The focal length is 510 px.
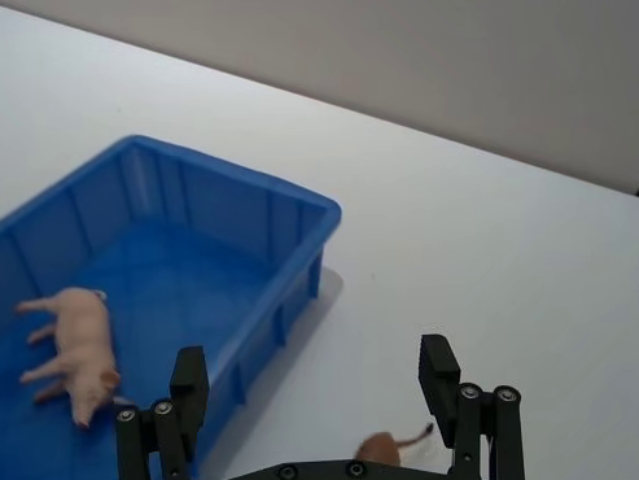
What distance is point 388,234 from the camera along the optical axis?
415 millimetres

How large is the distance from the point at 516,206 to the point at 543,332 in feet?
0.46

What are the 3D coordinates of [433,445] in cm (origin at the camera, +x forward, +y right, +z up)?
(28.8, 6.3, -11.4)

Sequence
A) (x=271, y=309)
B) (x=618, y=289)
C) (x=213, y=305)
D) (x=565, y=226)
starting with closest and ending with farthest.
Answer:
(x=271, y=309) < (x=213, y=305) < (x=618, y=289) < (x=565, y=226)

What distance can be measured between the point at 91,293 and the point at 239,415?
12.0 centimetres

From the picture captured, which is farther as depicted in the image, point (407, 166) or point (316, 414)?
point (407, 166)

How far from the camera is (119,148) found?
14.27 inches

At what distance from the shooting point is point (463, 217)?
0.44 metres

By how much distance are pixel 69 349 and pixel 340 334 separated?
16.4 cm

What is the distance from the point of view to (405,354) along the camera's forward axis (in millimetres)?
330

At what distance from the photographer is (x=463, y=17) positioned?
464 millimetres

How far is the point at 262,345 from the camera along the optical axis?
295 millimetres

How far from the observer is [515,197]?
0.46m

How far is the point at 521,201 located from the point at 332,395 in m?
0.26

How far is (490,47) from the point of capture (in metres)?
0.47

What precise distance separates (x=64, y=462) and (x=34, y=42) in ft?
2.00

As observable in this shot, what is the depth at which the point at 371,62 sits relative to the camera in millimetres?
534

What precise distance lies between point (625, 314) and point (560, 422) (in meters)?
0.11

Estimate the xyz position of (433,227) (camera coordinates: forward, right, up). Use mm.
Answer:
(426, 94, 10)

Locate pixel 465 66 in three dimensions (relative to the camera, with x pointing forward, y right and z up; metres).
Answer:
(0.490, 0.140, 0.167)

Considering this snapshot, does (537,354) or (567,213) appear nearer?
(537,354)

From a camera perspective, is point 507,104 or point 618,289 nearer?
point 618,289

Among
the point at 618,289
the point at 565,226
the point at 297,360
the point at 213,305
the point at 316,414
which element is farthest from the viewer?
the point at 565,226
